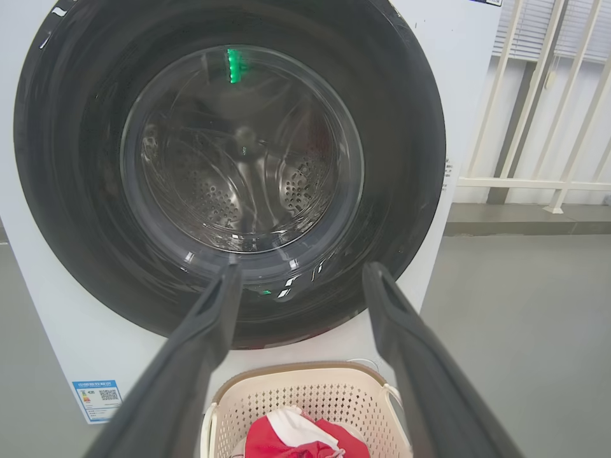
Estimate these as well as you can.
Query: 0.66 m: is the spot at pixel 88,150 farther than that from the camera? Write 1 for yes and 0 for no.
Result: 0
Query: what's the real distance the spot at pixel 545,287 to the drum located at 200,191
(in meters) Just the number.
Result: 1.305
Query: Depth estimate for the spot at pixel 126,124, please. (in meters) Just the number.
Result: 0.369
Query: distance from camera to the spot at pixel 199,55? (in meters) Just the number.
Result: 0.346
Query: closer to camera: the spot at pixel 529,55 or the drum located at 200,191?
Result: drum located at 200,191
